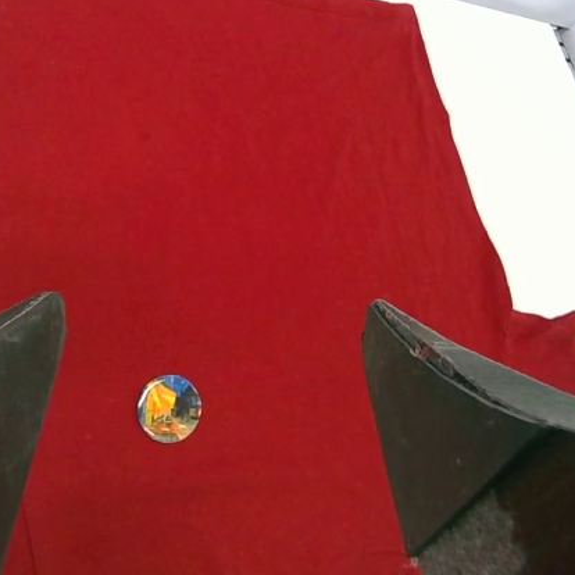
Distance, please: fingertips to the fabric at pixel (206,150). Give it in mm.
Estimated at 317 millimetres.
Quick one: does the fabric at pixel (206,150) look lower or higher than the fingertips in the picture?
In the picture, the fabric at pixel (206,150) appears higher than the fingertips.
